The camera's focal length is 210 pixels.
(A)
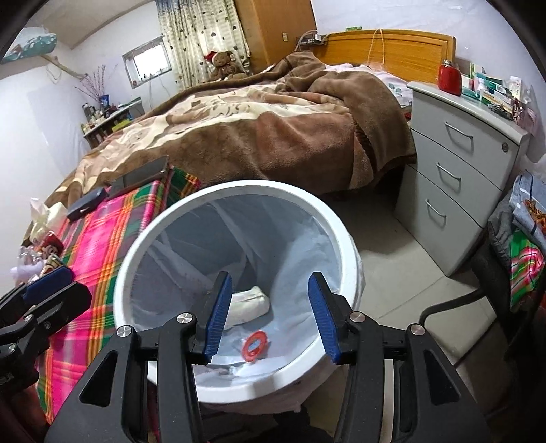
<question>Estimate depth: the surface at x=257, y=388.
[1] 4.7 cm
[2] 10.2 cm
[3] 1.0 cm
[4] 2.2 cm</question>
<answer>2</answer>
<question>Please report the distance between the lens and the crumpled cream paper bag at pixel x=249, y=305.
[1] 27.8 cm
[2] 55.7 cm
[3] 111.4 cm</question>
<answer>1</answer>
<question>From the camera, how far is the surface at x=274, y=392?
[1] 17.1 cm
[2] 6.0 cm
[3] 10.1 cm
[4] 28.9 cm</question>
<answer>3</answer>
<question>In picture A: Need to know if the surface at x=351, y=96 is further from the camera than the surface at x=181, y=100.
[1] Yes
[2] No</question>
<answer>2</answer>
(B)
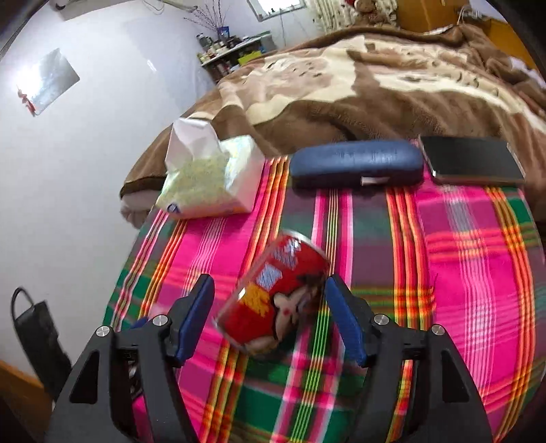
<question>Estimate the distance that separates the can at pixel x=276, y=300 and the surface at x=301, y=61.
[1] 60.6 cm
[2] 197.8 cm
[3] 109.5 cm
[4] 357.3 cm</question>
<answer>3</answer>
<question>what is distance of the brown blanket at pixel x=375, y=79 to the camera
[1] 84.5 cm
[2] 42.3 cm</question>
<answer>2</answer>
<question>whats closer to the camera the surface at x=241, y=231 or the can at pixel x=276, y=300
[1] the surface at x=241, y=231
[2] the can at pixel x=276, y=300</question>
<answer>2</answer>
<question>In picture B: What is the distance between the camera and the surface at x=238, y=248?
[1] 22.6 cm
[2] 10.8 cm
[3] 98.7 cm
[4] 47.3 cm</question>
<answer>1</answer>
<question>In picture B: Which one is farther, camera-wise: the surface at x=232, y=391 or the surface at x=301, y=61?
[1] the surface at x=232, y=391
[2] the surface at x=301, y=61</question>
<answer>2</answer>
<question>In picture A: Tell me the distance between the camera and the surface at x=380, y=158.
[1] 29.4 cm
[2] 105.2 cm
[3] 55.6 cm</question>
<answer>3</answer>
